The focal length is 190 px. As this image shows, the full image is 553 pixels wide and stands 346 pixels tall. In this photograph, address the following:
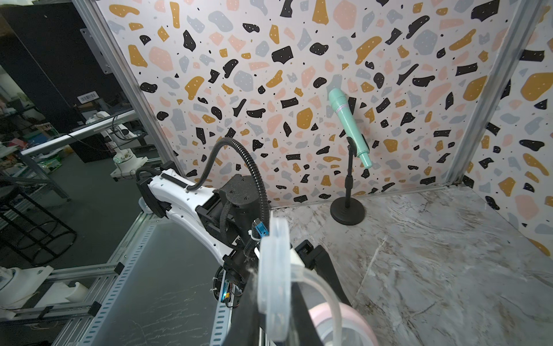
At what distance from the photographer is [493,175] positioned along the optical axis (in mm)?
604

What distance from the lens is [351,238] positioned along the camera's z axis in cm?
61.0

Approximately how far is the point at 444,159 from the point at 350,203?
37.6 cm

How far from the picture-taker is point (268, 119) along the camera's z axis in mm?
635

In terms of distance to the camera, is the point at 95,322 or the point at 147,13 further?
the point at 95,322

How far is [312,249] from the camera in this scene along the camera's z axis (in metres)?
0.264

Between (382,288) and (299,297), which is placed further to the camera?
(382,288)

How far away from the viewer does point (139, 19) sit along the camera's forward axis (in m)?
0.482

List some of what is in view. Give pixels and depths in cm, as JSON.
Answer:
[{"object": "microphone", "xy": [349, 126], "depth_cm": 51.2}]

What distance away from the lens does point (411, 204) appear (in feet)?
2.188

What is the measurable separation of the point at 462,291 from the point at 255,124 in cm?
68.0

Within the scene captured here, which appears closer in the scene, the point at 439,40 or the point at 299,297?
the point at 299,297

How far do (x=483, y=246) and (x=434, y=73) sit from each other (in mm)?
464

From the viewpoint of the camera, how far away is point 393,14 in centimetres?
48.5

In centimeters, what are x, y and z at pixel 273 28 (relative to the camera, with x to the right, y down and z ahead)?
(0.3, -34.9, 50.3)

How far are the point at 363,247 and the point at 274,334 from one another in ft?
1.986

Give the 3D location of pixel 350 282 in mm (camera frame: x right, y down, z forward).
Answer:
(209, 275, 515)

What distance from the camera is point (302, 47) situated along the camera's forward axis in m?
0.527
